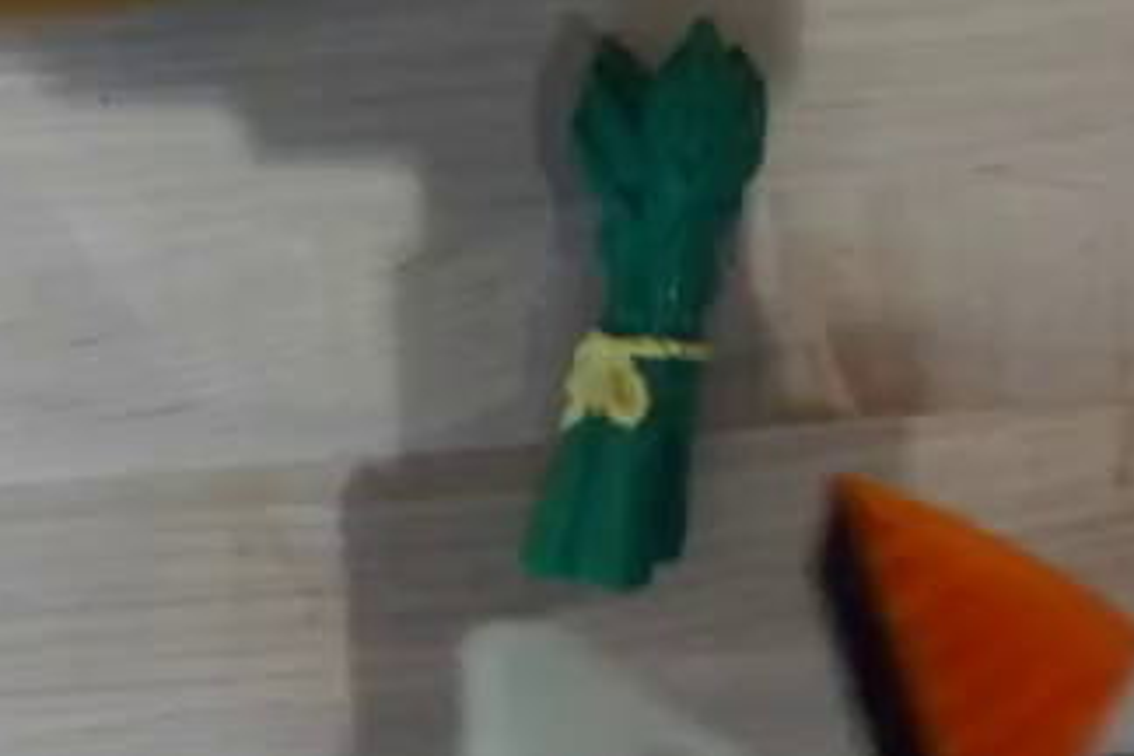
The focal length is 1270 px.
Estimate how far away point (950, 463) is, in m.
0.26
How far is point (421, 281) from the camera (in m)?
0.24
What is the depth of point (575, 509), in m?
0.23
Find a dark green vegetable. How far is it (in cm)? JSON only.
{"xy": [638, 320], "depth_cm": 22.2}
